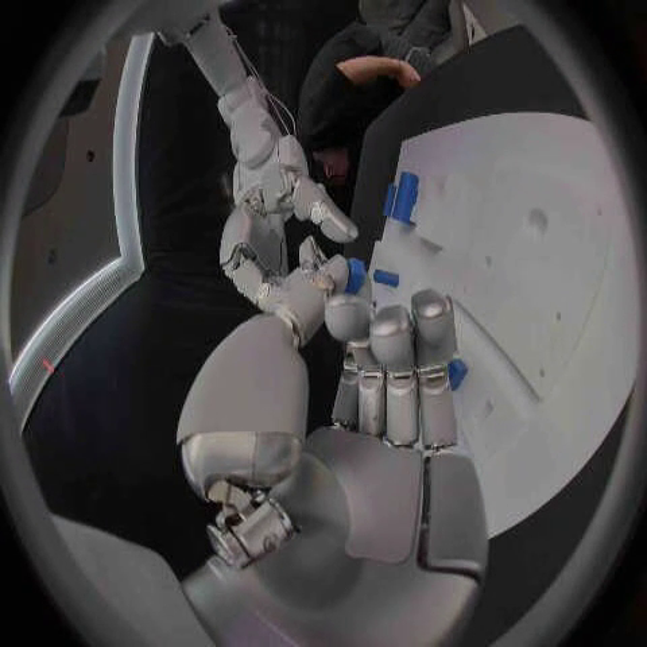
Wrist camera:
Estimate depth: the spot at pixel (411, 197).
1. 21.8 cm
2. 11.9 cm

1

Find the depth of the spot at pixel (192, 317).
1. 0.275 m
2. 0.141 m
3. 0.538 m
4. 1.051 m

4

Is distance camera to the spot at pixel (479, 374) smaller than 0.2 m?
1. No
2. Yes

2

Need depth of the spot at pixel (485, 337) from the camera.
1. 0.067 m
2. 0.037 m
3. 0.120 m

3

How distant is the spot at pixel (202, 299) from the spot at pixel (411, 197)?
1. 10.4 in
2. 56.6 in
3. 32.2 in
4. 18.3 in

2

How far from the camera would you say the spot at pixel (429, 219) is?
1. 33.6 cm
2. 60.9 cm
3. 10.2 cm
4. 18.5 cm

4

